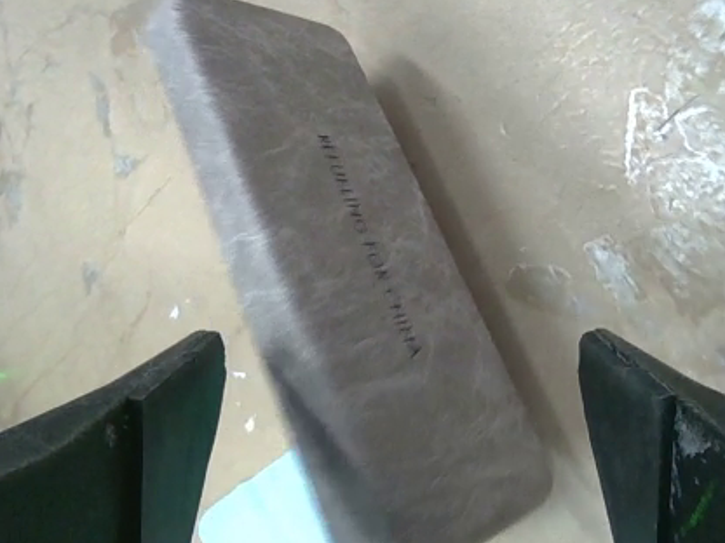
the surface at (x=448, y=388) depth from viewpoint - 17 cm
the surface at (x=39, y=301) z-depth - 43 cm
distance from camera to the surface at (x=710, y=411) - 9 cm
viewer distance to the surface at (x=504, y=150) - 21 cm
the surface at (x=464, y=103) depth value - 22 cm
